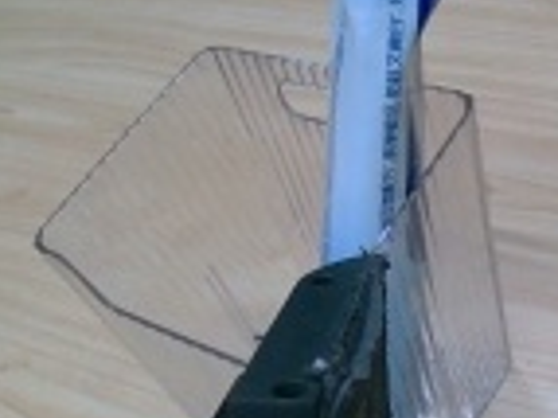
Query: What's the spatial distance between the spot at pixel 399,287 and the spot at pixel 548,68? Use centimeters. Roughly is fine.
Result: 25 centimeters
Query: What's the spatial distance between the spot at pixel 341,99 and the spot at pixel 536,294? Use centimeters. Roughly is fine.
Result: 15 centimeters
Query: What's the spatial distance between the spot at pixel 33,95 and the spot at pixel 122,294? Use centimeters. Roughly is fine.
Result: 32 centimeters
